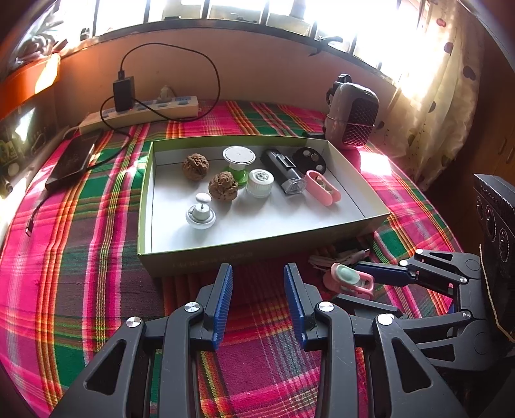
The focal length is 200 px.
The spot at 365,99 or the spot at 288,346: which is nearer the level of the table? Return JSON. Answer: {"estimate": "spot at 288,346"}
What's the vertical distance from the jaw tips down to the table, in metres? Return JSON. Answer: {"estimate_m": 0.022}
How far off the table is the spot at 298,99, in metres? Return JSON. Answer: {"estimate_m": 0.024}
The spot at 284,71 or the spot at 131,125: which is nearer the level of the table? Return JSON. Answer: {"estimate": "spot at 131,125"}
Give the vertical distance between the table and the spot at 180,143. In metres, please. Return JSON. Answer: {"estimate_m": 0.031}
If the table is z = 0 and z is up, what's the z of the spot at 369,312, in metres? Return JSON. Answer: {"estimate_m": 0.033}
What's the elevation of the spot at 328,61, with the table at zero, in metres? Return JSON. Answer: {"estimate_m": 0.165}
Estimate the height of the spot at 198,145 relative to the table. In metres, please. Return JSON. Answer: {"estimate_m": 0.026}
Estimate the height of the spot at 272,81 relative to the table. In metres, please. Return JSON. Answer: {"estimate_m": 0.063}
